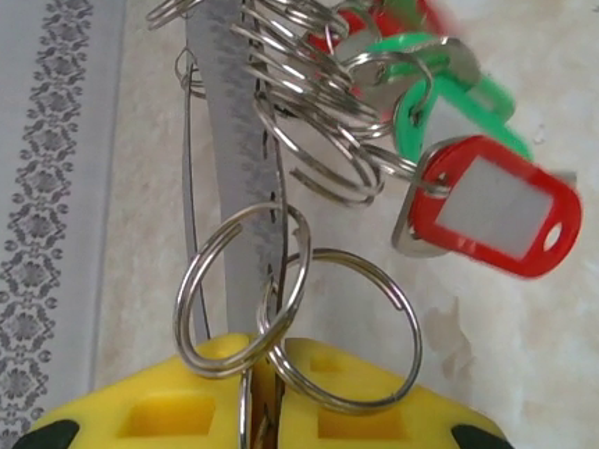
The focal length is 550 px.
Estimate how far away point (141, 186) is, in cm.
64.5
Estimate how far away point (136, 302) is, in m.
0.58
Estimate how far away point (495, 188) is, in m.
0.10
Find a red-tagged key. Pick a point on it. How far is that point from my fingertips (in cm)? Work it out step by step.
Where the fingertips would meet: pixel (266, 366), depth ≈ 9.4 cm
Red-tagged key: pixel (507, 214), depth ≈ 10.0 cm
Ahead = object depth − fingertip depth = 10.0 − 9.4 = 0.6 cm
Right of the fingertips ≈ 4.4 cm
Down from the fingertips ≈ -2.6 cm
Straight-line distance = √(ahead² + right² + down²) = √(0.6² + 4.4² + (-2.6)²) = 5.1 cm
